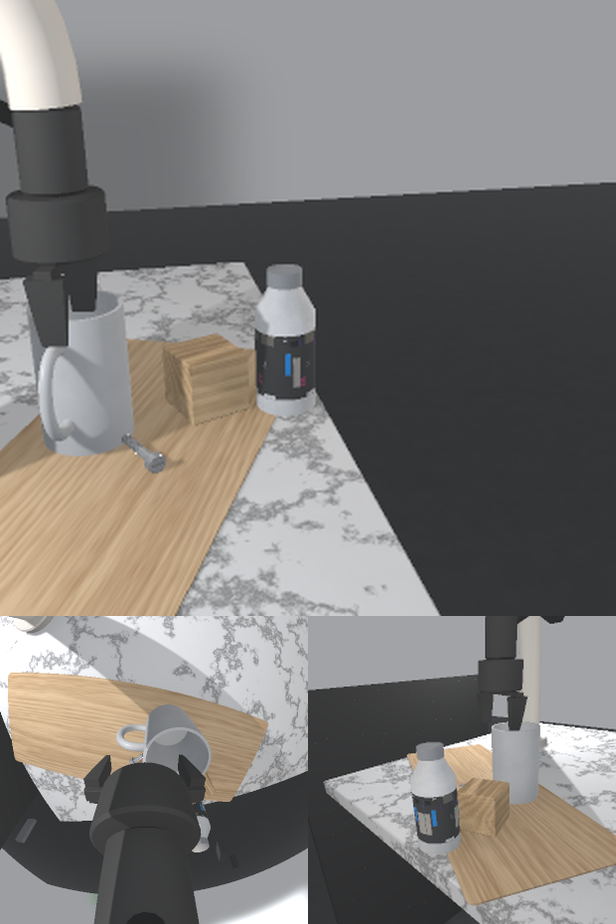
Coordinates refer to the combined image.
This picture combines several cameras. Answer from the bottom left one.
From the fingertips, how far forward (along the gripper axis) is the mug @ column 169, row 740? Give it in inches. A rough figure will do. Format: JSON
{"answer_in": 4}

does the gripper need to shift right to line up with the mug @ column 169, row 740
Format: JSON
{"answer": true}

